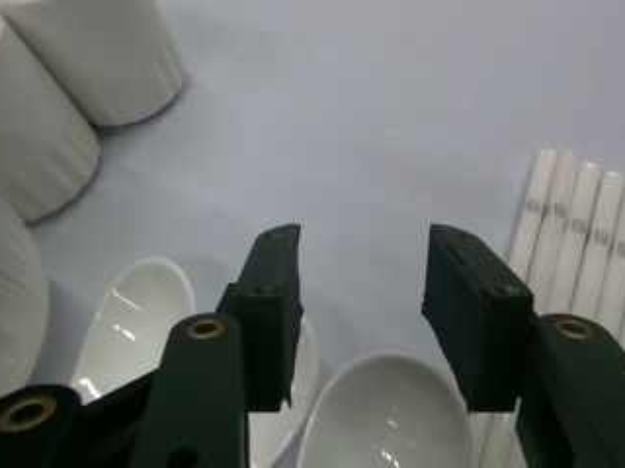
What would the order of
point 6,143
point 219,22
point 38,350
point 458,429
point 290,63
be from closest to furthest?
point 458,429 < point 38,350 < point 6,143 < point 290,63 < point 219,22

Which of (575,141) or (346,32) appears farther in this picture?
(346,32)

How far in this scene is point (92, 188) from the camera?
0.203m

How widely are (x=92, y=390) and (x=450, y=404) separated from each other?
4.47 inches

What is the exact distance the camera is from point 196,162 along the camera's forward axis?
20.1 centimetres

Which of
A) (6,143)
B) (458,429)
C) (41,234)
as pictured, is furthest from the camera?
(41,234)

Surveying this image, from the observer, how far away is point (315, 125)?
201mm

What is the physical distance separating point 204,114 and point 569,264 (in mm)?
177

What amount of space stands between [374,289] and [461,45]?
0.142 metres

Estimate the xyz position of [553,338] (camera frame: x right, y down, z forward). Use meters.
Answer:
(0.037, 0.016, 0.064)

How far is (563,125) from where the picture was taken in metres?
0.177

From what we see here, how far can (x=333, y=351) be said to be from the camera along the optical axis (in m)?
0.145

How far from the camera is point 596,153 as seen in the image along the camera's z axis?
16.7 cm

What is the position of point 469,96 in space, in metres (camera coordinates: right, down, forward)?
(0.073, -0.064, 0.194)

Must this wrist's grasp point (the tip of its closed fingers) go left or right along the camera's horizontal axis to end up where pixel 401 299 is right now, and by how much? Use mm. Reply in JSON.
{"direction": "right", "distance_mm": 19}

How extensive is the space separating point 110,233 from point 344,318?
0.363 ft

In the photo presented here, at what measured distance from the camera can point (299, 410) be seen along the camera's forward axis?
0.405 feet

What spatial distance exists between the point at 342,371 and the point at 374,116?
0.123 meters

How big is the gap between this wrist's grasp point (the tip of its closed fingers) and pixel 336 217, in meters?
0.062

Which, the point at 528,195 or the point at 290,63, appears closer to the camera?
the point at 528,195

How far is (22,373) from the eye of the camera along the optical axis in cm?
13.1

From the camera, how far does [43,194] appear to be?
0.608 feet

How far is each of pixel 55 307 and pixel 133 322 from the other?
0.160 feet

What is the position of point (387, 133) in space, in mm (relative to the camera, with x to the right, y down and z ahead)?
(34, -46, 191)

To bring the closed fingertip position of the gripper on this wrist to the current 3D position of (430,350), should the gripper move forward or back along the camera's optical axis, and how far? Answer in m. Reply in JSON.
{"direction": "forward", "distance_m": 0.028}

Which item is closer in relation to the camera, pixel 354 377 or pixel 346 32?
pixel 354 377

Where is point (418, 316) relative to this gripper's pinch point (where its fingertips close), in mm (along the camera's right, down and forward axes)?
(24, 22, 34)
